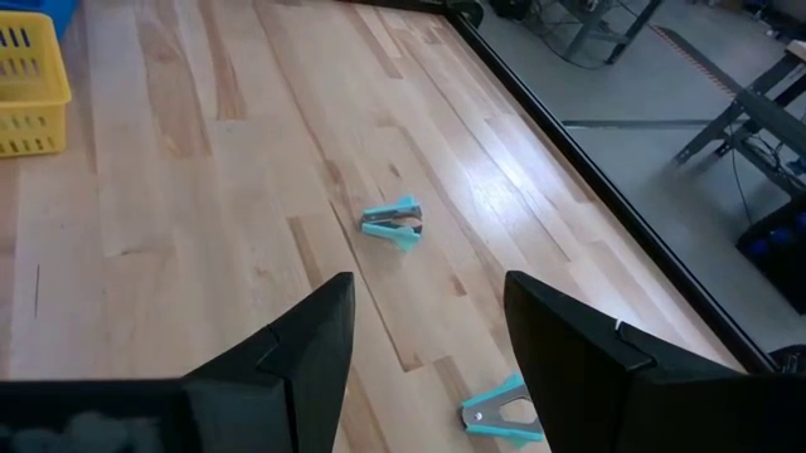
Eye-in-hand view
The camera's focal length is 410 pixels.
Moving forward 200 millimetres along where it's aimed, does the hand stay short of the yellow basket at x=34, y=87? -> yes
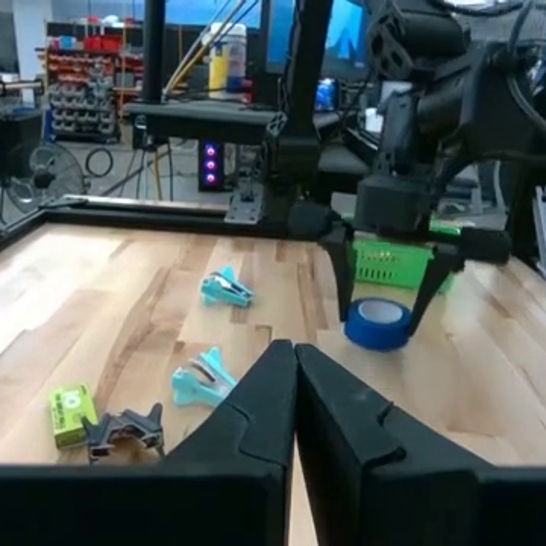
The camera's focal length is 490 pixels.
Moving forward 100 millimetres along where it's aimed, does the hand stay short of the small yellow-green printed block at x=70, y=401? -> yes
